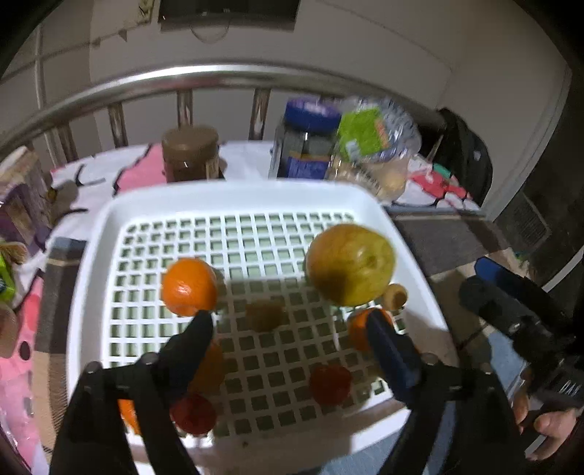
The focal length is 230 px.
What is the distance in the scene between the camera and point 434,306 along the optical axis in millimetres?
179

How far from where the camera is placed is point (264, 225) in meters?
0.230

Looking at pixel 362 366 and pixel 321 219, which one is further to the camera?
pixel 321 219

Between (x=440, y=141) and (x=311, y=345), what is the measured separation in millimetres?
699

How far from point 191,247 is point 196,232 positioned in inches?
0.74

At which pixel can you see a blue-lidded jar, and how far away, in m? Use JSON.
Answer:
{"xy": [306, 139], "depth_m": 0.214}

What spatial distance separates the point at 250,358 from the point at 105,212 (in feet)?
0.656

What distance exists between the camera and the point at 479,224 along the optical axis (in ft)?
1.249

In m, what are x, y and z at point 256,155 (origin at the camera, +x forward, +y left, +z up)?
(0.346, 0.053, 0.160)

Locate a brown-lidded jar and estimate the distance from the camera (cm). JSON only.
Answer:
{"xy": [190, 154], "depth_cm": 21.6}

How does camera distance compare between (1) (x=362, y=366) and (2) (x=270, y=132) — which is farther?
(2) (x=270, y=132)

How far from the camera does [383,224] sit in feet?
0.781

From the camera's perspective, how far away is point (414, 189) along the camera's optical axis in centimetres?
38.3

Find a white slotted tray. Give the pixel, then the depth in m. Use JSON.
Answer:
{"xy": [233, 199], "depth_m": 0.227}

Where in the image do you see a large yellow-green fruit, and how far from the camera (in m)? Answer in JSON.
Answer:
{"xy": [350, 264], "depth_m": 0.144}

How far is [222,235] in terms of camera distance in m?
0.212

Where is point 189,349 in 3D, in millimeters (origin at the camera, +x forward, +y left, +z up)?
(81, 41, -41)

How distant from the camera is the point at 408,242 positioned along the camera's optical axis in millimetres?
279

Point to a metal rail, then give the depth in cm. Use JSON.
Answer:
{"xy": [218, 78], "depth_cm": 28.4}

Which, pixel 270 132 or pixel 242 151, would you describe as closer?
pixel 242 151

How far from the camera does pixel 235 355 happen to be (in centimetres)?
14.9

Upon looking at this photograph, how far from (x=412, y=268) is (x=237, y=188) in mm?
198
